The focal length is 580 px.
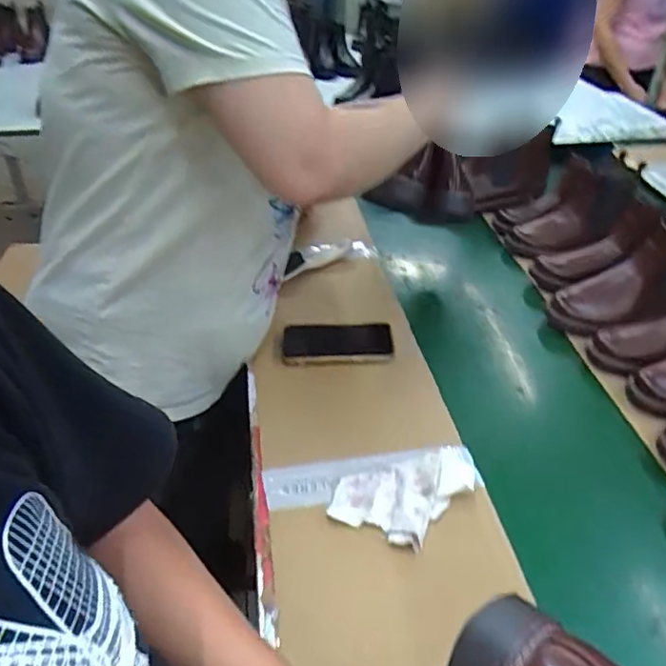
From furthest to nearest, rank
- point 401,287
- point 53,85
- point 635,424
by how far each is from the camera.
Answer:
point 401,287 → point 635,424 → point 53,85

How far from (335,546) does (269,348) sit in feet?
1.072

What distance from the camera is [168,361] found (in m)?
0.681

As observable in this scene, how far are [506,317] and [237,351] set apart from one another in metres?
0.506

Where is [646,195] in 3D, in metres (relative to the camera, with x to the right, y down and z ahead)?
(0.580, -0.254, 1.071)

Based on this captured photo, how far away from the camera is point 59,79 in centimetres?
58.2

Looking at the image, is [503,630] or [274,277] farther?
[274,277]

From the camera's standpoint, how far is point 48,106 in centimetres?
61.0

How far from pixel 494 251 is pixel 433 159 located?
15.91 inches

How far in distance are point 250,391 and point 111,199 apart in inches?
11.86

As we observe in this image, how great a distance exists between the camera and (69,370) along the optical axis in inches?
12.35

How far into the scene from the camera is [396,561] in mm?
584

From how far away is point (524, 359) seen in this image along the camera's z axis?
984mm

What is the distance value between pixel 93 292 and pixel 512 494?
656 mm

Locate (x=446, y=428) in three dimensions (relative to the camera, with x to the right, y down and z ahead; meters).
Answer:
(0.150, 0.127, 0.763)

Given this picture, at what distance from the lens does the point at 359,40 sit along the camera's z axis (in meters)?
2.120

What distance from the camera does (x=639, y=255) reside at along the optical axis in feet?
2.950

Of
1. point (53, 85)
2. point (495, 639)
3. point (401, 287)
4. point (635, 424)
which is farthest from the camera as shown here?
point (401, 287)

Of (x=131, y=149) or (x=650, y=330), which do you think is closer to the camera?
(x=131, y=149)

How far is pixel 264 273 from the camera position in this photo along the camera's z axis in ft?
2.480

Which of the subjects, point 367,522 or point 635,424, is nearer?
point 367,522

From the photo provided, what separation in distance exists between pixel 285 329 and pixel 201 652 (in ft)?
1.768

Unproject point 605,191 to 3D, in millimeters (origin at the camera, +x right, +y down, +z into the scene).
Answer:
(509, -265, 1082)
